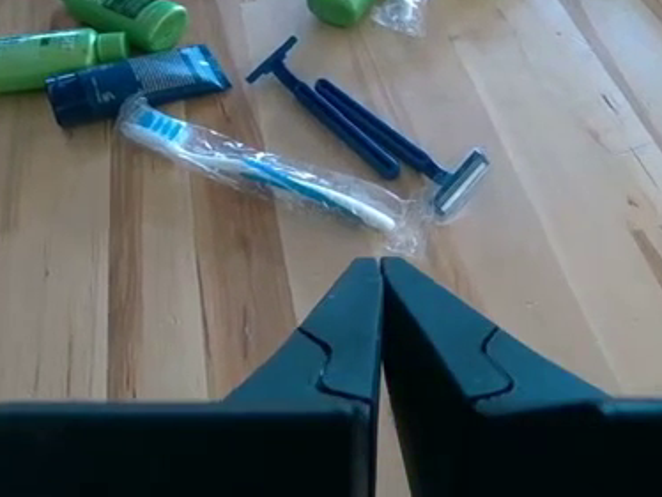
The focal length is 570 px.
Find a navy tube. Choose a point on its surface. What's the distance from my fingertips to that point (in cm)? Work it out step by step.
Where the fingertips would meet: at (387, 274), depth ≈ 10.9 cm
Navy tube: at (137, 84), depth ≈ 33.5 cm
Forward = object depth - fingertip depth = 33.5 - 10.9 = 22.6 cm
Right of the fingertips ≈ -12.5 cm
Down from the fingertips ≈ -7.3 cm
Total distance = √(forward² + right² + down²) = √(22.6² + (-12.5)² + (-7.3)²) = 26.8 cm
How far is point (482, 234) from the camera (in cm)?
29.5
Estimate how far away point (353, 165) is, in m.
0.32
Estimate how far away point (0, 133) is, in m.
0.34
